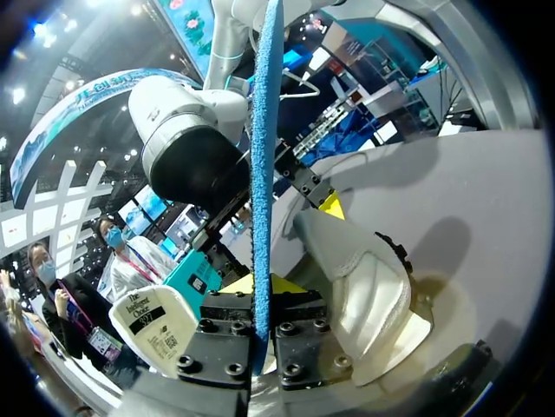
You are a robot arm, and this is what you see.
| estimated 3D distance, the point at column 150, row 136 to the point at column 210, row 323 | 0.12 metres |
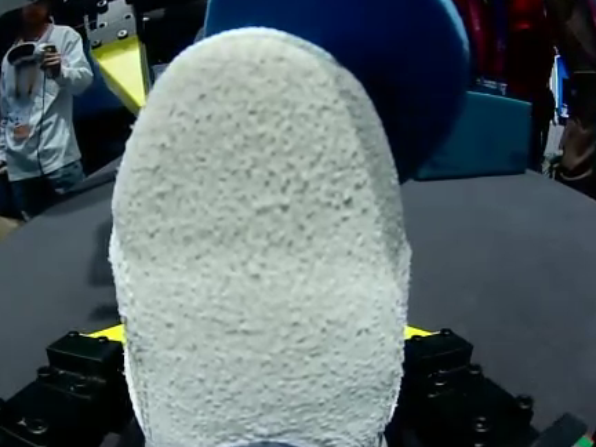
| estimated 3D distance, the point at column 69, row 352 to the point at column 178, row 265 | 0.05 metres |
